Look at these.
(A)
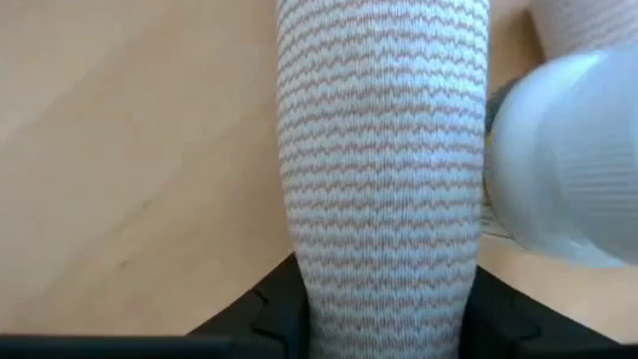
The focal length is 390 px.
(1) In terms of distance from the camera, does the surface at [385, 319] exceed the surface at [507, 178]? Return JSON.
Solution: {"estimate": false}
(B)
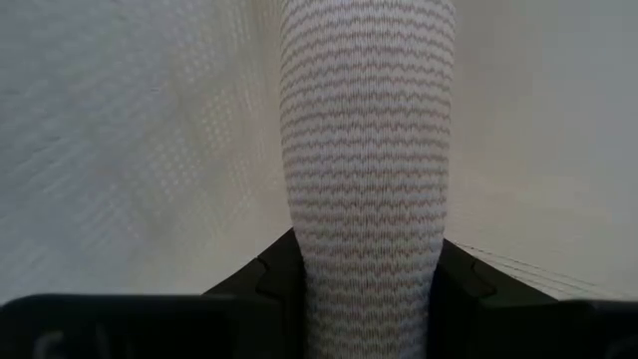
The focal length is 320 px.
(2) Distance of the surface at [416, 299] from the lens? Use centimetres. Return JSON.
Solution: {"estimate_cm": 7.4}
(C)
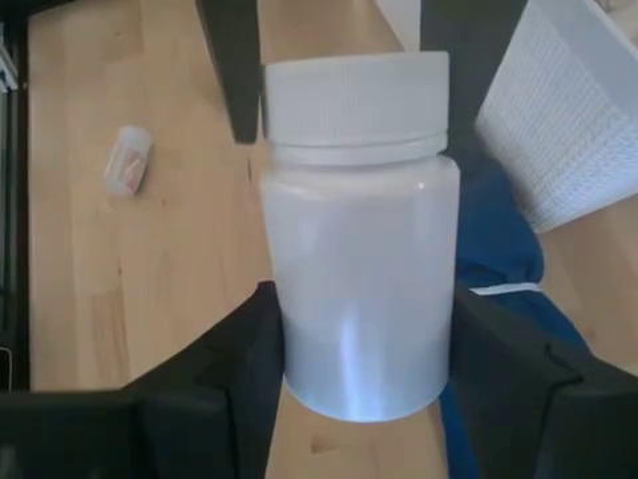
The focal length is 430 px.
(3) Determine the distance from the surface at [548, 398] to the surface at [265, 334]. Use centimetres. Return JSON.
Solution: {"estimate_cm": 4.7}
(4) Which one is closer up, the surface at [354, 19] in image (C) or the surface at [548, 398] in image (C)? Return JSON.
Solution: {"estimate": "surface at [548, 398] in image (C)"}
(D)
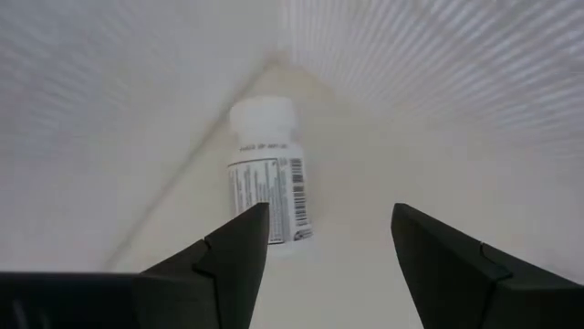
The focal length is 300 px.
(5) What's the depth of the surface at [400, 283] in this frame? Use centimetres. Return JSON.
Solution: {"estimate_cm": 22.3}
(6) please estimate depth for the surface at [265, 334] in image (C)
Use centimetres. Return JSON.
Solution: {"estimate_cm": 7.9}
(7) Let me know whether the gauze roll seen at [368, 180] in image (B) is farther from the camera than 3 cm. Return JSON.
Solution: {"estimate": true}
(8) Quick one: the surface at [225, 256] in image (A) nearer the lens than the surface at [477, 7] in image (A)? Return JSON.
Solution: {"estimate": false}
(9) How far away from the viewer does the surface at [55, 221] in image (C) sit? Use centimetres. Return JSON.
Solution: {"estimate_cm": 42.7}
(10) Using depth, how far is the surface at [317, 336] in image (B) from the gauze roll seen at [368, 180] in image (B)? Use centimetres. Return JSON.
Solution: {"estimate_cm": 4.0}
